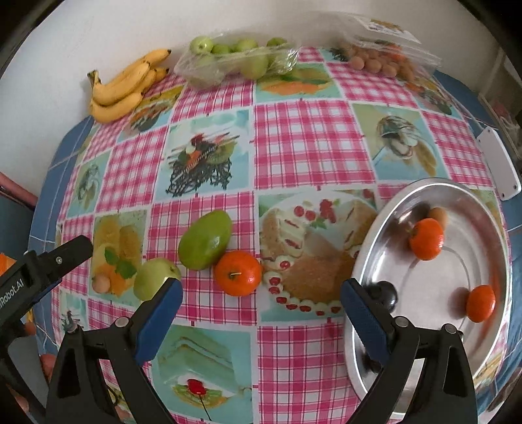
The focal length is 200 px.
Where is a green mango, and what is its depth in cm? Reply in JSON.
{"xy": [202, 246], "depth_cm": 15.2}
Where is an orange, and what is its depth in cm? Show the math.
Position in the image: (238, 271)
Endpoints: (219, 260), (257, 286)
Apparent size = sqrt((257 - 219)^2 + (286 - 260)^2) = 46 px
Physical size: about 3.5 cm
Depth = focal length * physical size / apparent size = 200 * 3.5 / 46 = 15.2 cm
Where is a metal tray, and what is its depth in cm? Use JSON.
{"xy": [417, 281], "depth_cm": 13.9}
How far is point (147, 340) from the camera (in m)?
0.065
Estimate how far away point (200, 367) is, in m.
0.149
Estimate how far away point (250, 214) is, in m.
0.185
